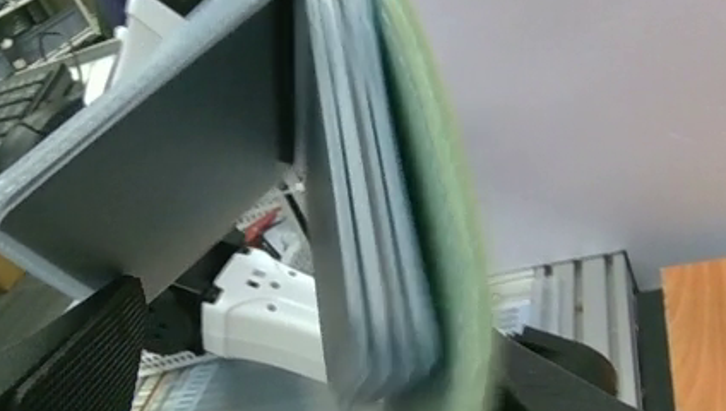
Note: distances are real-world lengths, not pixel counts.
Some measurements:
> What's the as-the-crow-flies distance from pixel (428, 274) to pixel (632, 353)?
about 0.596 m
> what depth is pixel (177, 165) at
about 0.123 m
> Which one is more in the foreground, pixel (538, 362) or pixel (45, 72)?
pixel (538, 362)
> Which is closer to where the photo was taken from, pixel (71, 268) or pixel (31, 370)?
pixel (31, 370)
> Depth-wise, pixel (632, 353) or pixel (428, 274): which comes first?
pixel (428, 274)
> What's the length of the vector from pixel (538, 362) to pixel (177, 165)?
about 0.065 m
